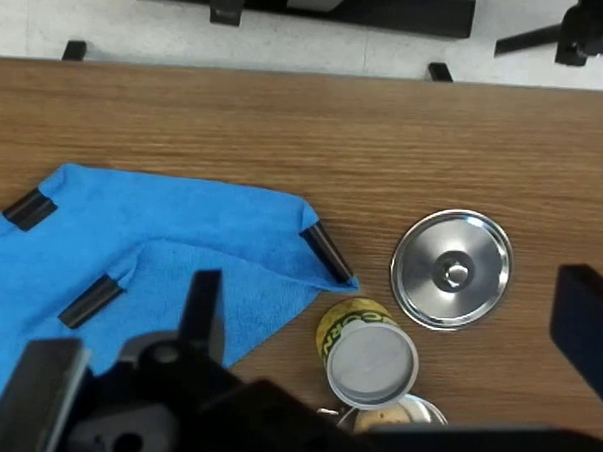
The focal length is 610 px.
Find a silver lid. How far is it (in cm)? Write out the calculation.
Location: (452, 259)
Opposite edges: (391, 270), (511, 270)
Span in the image = 511 - 391 = 120 px
True span ~ 9.6 cm
Depth = focal length * true span / span in the image = 610 * 9.6 / 120 = 48.8 cm
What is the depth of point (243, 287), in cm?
46.8
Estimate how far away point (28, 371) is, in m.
0.105
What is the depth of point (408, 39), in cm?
124.4
